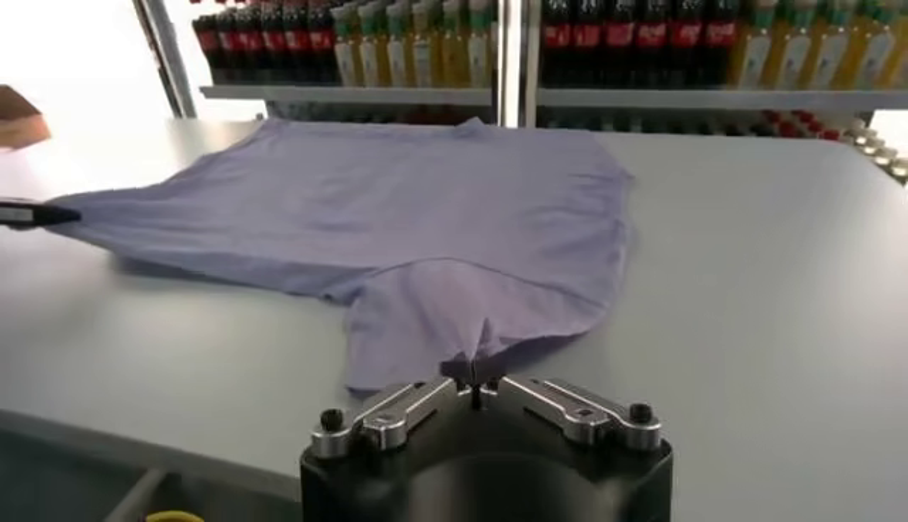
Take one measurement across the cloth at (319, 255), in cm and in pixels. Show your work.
Actual span ≈ 45.5 cm
Endpoints: (124, 255), (623, 255)
Apparent span = 623 - 124 = 499 px
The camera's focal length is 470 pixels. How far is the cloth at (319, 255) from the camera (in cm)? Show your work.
Depth = focal length × actual span / apparent span = 470 × 45.5 / 499 = 42.9 cm
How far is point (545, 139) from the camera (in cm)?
66.3
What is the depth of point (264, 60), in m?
1.320
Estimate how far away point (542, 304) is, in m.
0.360
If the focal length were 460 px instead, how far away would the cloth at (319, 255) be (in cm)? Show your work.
Depth = focal length × actual span / apparent span = 460 × 45.5 / 499 = 41.9 cm
